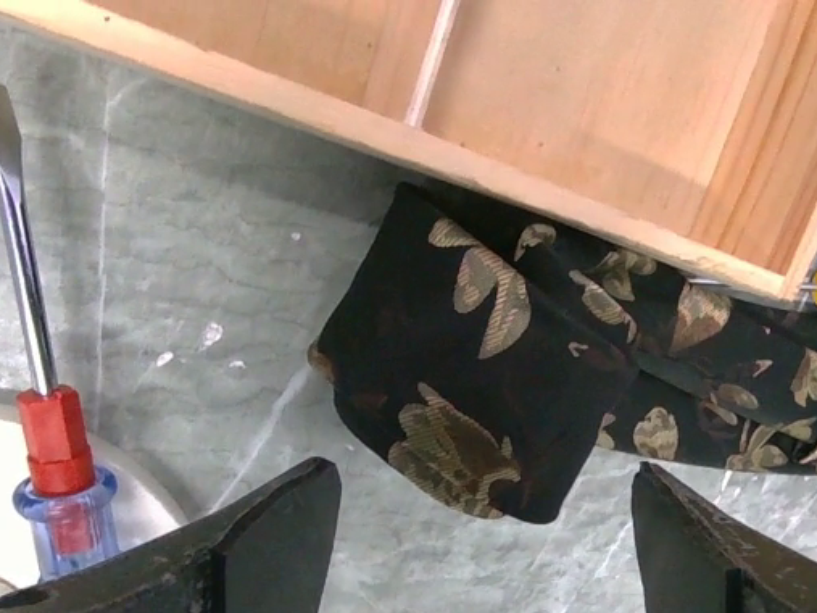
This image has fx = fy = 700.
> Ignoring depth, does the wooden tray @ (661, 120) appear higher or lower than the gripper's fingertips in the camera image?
higher
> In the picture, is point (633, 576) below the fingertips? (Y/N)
Y
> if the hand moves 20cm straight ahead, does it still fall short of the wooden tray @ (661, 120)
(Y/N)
N
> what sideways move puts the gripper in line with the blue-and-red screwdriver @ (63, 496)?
left: 9.3cm
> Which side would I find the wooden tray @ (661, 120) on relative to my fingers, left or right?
right
